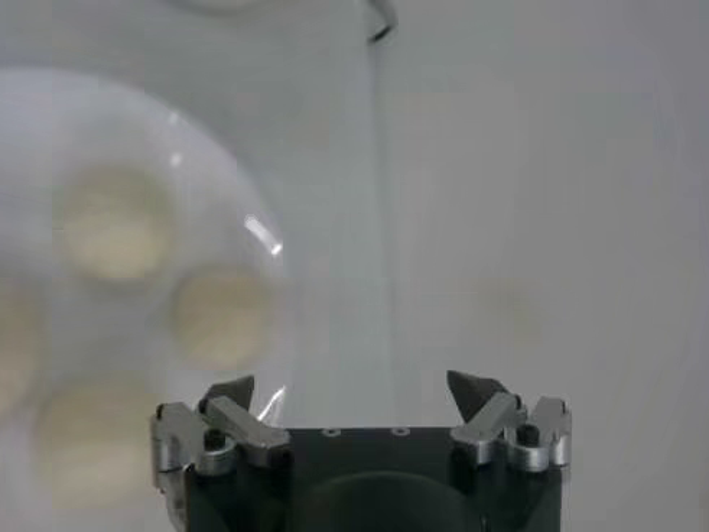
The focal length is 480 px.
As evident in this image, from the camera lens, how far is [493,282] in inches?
20.05

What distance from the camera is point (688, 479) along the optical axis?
15.55 inches

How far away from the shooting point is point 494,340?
503 mm

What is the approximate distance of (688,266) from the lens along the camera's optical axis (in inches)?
16.05

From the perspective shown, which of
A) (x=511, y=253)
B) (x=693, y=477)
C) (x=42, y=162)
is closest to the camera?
(x=42, y=162)

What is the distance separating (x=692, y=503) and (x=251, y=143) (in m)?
0.483

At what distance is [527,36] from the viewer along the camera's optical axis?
510 mm

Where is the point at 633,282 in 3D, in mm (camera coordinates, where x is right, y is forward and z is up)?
(247, 431, -15)

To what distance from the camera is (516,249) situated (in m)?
0.497

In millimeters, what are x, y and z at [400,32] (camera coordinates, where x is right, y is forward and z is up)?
(58, 610, 296)

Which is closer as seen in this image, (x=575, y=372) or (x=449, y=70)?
(x=575, y=372)

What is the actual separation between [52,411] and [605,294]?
45.1cm

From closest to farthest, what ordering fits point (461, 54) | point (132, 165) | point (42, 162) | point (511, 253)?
1. point (42, 162)
2. point (132, 165)
3. point (511, 253)
4. point (461, 54)

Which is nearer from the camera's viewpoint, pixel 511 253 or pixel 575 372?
pixel 575 372

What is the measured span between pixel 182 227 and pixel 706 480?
1.520 feet

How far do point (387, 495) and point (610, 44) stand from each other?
49.6 centimetres

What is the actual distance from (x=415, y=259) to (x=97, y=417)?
14.82 inches

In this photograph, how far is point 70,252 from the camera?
11.88 inches

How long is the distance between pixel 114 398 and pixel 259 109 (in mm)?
286

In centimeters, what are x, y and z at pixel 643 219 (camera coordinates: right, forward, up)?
(25.6, 43.2, 4.1)

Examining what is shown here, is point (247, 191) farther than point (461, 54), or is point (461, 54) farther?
point (461, 54)

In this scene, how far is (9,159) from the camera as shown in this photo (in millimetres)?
277

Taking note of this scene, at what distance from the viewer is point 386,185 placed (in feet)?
1.947
